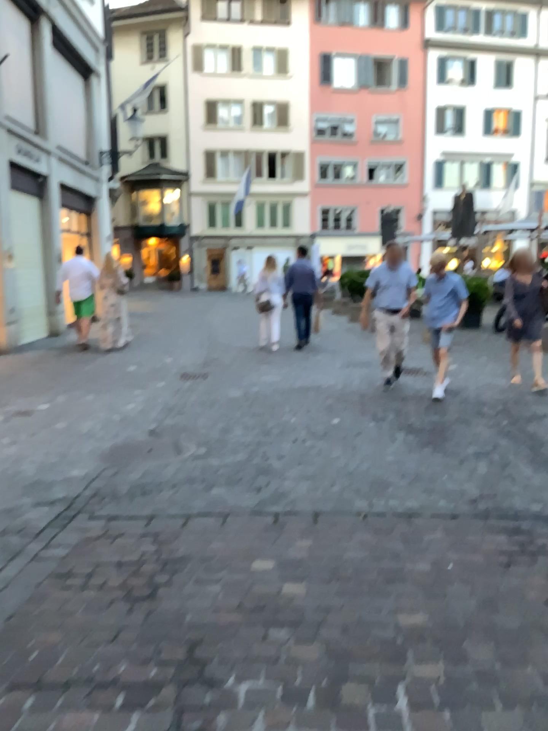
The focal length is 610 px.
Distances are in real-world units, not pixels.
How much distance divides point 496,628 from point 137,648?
1.26 meters

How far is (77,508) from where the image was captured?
346 centimetres

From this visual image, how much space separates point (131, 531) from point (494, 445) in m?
2.60

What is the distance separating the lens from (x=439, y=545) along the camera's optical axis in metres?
2.82

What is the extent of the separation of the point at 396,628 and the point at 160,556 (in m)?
1.15

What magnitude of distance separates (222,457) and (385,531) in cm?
157

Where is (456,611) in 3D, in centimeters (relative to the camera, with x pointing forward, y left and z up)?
(227, -68, -94)

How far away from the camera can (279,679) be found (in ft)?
6.29

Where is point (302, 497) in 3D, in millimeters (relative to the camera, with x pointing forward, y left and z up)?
(3467, -168, -789)

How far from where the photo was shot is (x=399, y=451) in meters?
4.24

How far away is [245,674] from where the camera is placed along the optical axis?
1.95 m

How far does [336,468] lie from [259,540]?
44.3 inches

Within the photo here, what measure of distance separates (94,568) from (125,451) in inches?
70.8

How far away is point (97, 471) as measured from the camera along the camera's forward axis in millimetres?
4078

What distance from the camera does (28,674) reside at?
2029 millimetres

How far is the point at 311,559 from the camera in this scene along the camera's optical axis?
2701mm

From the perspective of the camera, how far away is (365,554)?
274 centimetres

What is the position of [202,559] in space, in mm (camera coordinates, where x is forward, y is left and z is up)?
(2744, 315, -906)
